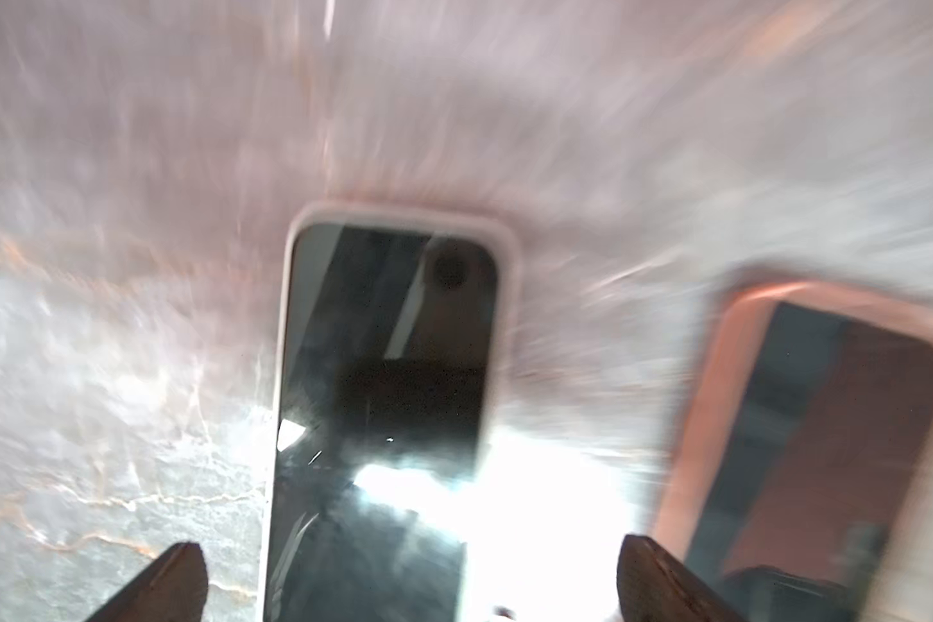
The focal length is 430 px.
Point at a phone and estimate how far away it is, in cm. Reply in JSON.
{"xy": [392, 294], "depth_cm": 14.9}
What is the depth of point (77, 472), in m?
0.166
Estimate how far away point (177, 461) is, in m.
0.163
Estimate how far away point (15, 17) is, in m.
0.154
